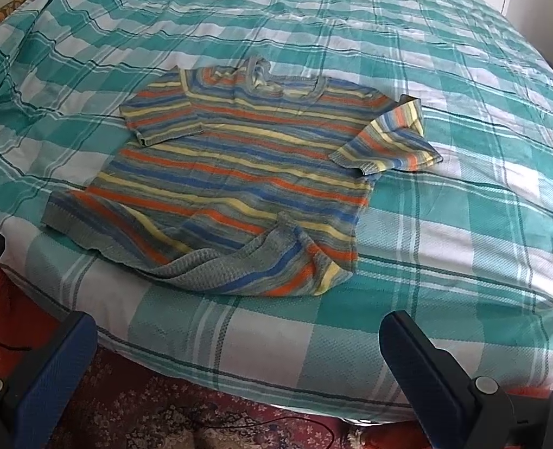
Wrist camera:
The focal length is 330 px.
Identify the one closer to the camera: the spot at (495, 179) or the spot at (275, 110).
Answer: The spot at (495, 179)
Tell me the distance between the camera and the spot at (135, 59).
Answer: 25.9 in
Compare the spot at (195, 162) with the spot at (191, 302): which one is closer to the camera?
Answer: The spot at (191, 302)
What is the distance between the spot at (495, 179) and the spot at (275, 110), measured point to point?
Answer: 15.1 in
From this vantage point, how far off is the spot at (290, 404)?
Answer: 12.0 in
How far is the spot at (375, 410) from where the picture was taken?
Answer: 11.3 in
